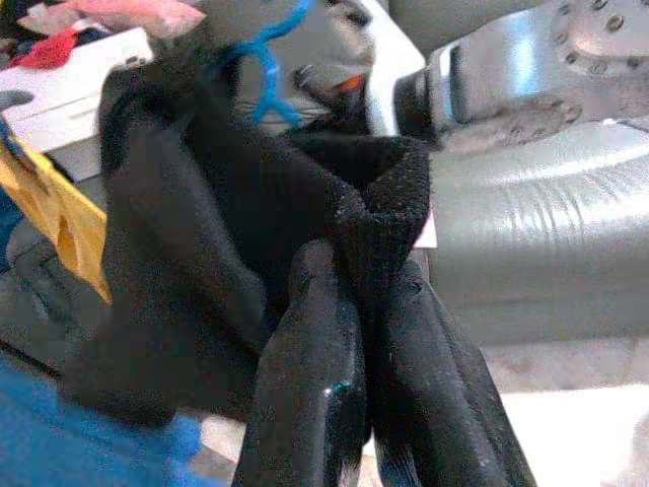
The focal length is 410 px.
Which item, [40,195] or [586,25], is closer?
[586,25]

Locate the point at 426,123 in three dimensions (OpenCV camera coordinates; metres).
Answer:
(0.056, -0.068, 0.233)

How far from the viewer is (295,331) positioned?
6.4cm

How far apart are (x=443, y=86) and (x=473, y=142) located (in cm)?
3.6

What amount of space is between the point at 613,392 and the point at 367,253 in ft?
3.444

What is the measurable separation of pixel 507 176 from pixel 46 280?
1.058 metres

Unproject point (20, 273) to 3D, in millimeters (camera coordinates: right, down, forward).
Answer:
(-697, 68, 934)

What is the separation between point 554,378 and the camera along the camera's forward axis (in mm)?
913

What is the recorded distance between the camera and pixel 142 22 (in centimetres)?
111.9

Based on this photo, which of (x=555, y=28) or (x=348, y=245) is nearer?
(x=348, y=245)

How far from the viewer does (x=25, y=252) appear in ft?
2.991

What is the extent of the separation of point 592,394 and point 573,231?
1.242 feet

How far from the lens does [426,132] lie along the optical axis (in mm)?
235

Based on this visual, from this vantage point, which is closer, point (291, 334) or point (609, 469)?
point (291, 334)

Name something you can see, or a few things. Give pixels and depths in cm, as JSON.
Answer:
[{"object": "grey sofa", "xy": [528, 224], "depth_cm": 78.0}]

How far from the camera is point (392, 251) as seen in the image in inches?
2.71

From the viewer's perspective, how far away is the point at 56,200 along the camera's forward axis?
26.45 inches

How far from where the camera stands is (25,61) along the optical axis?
0.920m
